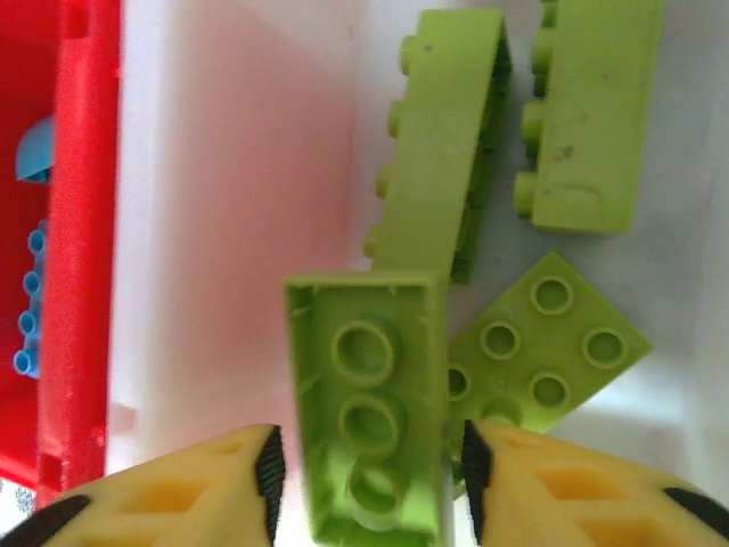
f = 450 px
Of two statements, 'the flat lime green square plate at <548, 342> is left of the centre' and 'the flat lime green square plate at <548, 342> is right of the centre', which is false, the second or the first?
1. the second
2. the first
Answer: 2
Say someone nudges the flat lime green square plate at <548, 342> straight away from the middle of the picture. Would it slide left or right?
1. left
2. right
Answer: 2
